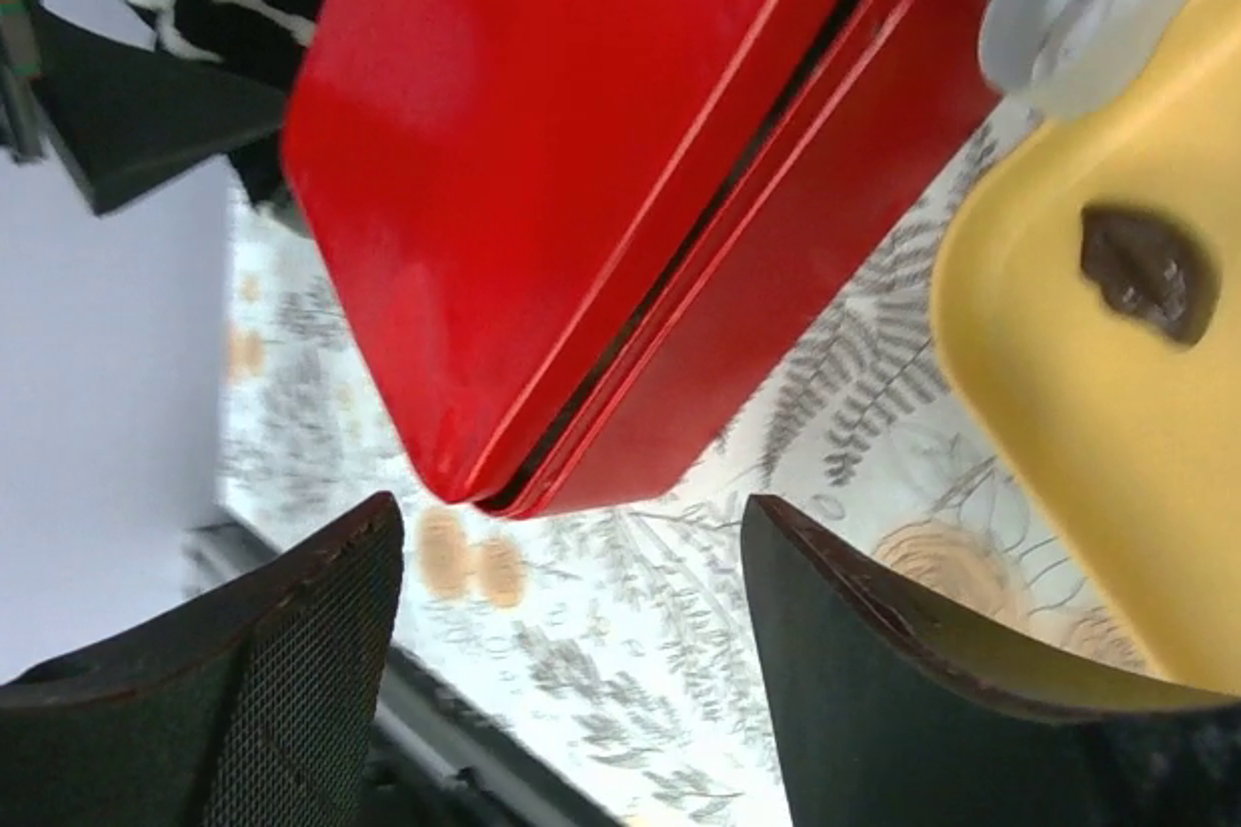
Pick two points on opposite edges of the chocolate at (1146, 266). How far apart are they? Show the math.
True span ≈ 1.8 cm
Opposite edges: (1121, 314), (1170, 222)
Apparent span = √((1170 - 1121)² + (314 - 222)²) = 104 px
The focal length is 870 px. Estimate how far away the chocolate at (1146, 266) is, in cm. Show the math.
Depth = focal length × true span / apparent span = 870 × 1.8 / 104 = 15.1 cm
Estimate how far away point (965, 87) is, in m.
0.18
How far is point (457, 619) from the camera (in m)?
0.36
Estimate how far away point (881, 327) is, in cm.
21.3
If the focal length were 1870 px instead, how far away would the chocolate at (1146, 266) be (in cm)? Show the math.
Depth = focal length × true span / apparent span = 1870 × 1.8 / 104 = 32.4 cm
